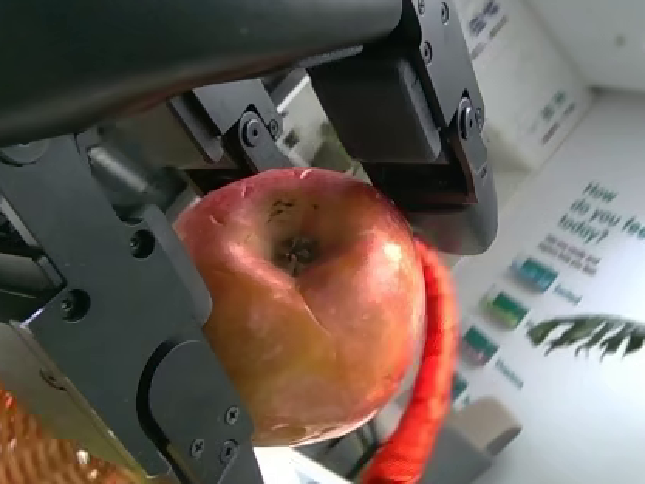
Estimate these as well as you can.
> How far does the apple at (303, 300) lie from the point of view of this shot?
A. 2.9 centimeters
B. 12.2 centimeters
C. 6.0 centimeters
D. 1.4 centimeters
B
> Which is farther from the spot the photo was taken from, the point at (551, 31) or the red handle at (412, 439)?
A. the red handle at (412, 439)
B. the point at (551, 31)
B
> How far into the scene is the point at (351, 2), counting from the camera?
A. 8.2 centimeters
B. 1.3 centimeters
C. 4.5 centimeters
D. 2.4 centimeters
A
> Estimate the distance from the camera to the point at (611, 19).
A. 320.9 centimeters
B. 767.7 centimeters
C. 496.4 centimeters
A
